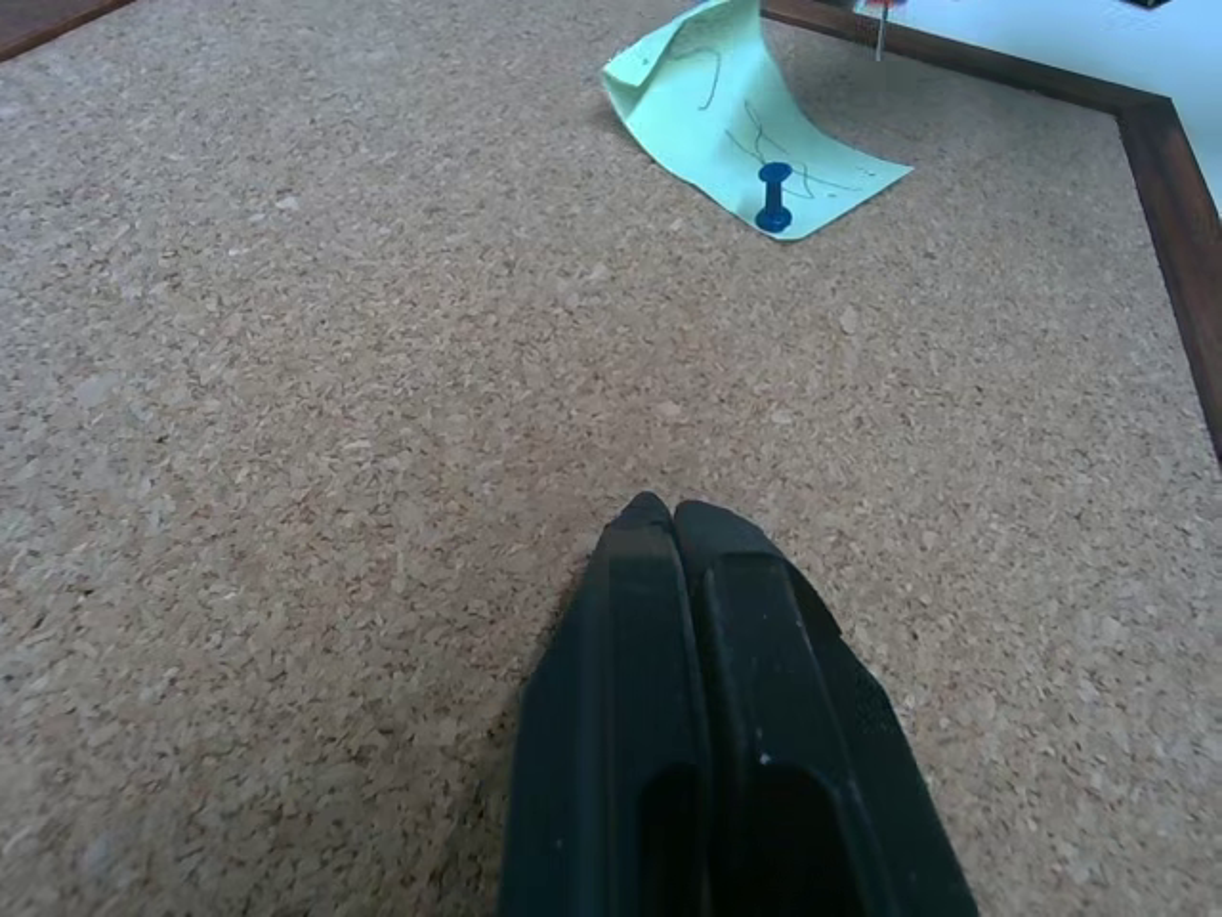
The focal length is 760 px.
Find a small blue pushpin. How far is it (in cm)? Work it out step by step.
Pixel: (774, 197)
Edge pixels: (774, 163), (774, 232)
Size in the image = 232 - 163 = 69 px
Real size ≈ 1.4 cm
Depth = focal length · real size / size in the image = 760 · 1.4 / 69 = 15.4 cm
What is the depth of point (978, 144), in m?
0.201
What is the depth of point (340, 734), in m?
0.084
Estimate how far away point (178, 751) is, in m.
0.081
